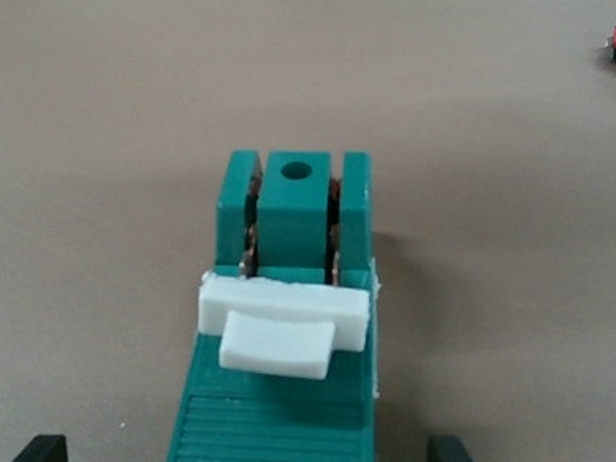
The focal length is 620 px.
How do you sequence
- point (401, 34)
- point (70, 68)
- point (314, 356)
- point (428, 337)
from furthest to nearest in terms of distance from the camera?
point (401, 34), point (70, 68), point (428, 337), point (314, 356)

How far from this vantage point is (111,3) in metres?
0.41

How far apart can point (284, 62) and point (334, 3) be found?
0.09m

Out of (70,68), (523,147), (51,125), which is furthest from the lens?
(70,68)

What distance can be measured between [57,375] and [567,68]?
0.929ft

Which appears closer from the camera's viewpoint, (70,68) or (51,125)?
(51,125)

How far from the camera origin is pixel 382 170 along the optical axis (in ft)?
0.84

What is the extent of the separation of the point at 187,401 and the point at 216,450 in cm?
1.4

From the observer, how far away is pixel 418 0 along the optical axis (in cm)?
39.9

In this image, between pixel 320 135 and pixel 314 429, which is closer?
pixel 314 429

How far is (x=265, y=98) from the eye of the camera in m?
0.31

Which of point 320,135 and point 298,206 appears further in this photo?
point 320,135

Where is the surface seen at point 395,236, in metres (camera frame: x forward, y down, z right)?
(0.225, 0.002, 0.032)

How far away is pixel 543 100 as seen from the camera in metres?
0.30

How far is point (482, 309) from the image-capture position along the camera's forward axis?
0.20 m

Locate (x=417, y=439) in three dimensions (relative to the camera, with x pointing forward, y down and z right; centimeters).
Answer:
(16.3, 5.5, 2.9)

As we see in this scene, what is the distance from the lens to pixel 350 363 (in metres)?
0.14

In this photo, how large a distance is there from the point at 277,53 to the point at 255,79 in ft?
0.11

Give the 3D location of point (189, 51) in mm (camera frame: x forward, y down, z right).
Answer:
(351, -103, -68)

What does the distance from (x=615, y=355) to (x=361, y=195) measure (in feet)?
0.30

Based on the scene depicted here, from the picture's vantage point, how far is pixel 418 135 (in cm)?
27.7

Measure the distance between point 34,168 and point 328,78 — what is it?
151 mm

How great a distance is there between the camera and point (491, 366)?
18.0 cm
